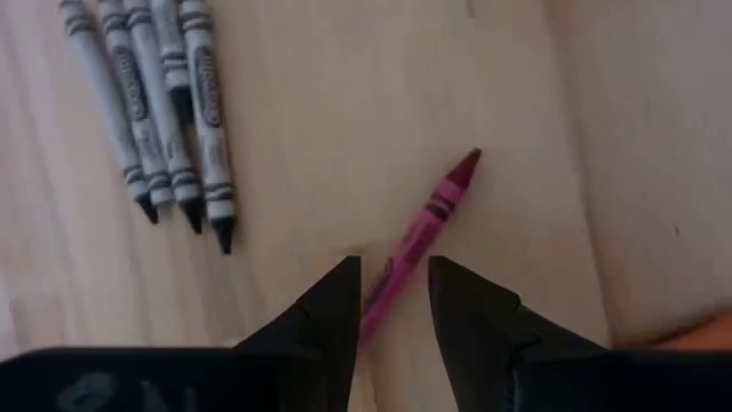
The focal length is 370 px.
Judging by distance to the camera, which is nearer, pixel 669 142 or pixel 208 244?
pixel 669 142

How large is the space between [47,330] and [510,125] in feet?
0.654

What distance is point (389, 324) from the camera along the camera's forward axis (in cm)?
12.7

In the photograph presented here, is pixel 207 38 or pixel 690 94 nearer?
pixel 690 94

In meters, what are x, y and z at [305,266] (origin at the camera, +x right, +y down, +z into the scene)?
(-0.022, 0.020, 0.132)

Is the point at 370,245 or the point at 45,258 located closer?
the point at 370,245

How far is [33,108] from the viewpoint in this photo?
5.91 inches

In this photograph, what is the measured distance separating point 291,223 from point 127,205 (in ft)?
0.224

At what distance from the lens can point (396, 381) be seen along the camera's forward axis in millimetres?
128

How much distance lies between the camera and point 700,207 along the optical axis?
0.356 feet

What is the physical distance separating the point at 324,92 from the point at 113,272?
0.110m

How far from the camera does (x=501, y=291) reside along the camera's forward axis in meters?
0.081

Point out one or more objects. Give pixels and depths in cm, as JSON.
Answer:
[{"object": "single magenta crayon", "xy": [414, 238], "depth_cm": 11.9}]

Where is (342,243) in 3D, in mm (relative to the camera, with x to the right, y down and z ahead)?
(-9, 12, 129)

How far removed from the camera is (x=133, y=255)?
0.475ft

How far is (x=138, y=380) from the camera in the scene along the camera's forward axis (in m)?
0.035

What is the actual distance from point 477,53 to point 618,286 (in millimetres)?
85

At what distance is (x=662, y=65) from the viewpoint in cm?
10.8
